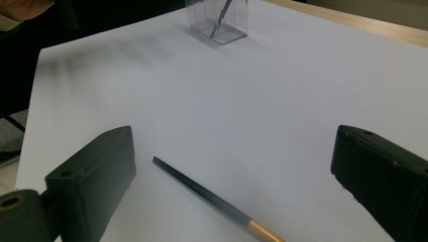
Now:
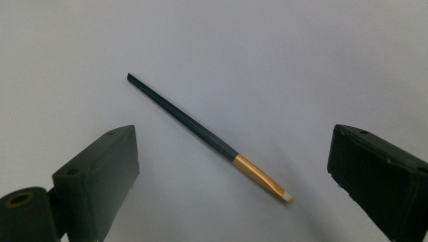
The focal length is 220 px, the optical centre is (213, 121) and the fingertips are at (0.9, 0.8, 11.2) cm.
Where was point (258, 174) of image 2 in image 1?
[272, 237]
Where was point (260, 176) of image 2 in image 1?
[273, 238]
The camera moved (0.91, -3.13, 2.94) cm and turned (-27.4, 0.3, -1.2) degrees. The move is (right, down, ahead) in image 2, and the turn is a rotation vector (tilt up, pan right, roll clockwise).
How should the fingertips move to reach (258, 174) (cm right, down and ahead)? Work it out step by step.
In image 1: (272, 237)
Lens distortion: small
Without the rotation = (272, 237) rotated by (27.4, -0.3, 1.2) degrees = (263, 123)
Parallax in y = 123 - 174 = -51 px
Pixels from centre = 123 - 121 = 2 px
Depth = (focal length * move down - pixels from centre * move ahead) / parallax = (220 * (-3.13) - 2 * 2.94) / (-51) = (-688.6 - 5.88) / (-51) = -694.48 / (-51) = 13.6 cm
Right of the camera = (x - centre x) * depth / focal length = (258 - 213) * 13.6 / 220 = 2.8 cm
Down from the camera = (y - centre y) * depth / focal length = (174 - 121) * 13.6 / 220 = 3.3 cm
From the fingertips = (right, down, depth) - fingertips = (2.8, 3.3, 13.6) - (0.9, 0.8, 11.2) = (1.9, 2.5, 2.4) cm
Between the fingers? no
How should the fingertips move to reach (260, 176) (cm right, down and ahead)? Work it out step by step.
In image 1: (273, 238)
Lens distortion: small
Without the rotation = (273, 238) rotated by (27.4, -0.3, 1.2) degrees = (264, 124)
Parallax in y = 124 - 176 = -52 px
Pixels from centre = 124 - 121 = 3 px
Depth = (focal length * move down - pixels from centre * move ahead) / parallax = (220 * (-3.13) - 3 * 2.94) / (-52) = (-688.6 - 8.82) / (-52) = -697.42 / (-52) = 13.4 cm
Right of the camera = (x - centre x) * depth / focal length = (260 - 213) * 13.4 / 220 = 2.9 cm
Down from the camera = (y - centre y) * depth / focal length = (176 - 121) * 13.4 / 220 = 3.4 cm
From the fingertips = (right, down, depth) - fingertips = (2.9, 3.4, 13.4) - (0.9, 0.8, 11.2) = (2.0, 2.6, 2.2) cm
Between the fingers? no
